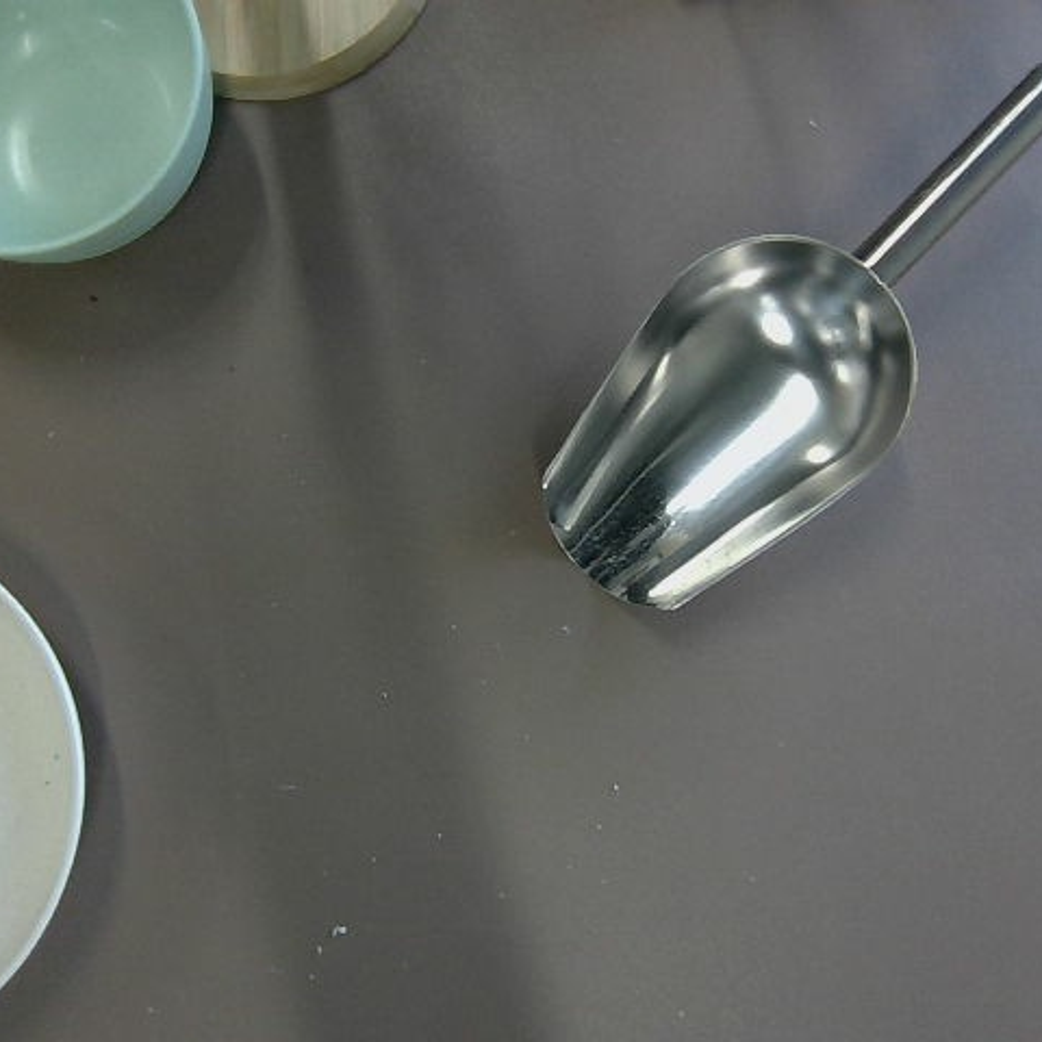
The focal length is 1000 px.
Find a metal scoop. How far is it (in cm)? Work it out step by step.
Pixel: (756, 396)
Edge pixels: (725, 246), (913, 389)
Size in pixels = sqrt((913 - 725)^2 + (389 - 246)^2) = 236 px
True size: about 8.3 cm
Distance = focal length * true size / size in pixels = 1000 * 8.3 / 236 = 35.2 cm
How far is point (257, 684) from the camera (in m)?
0.395
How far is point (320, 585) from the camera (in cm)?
39.7
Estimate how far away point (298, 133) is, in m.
0.415
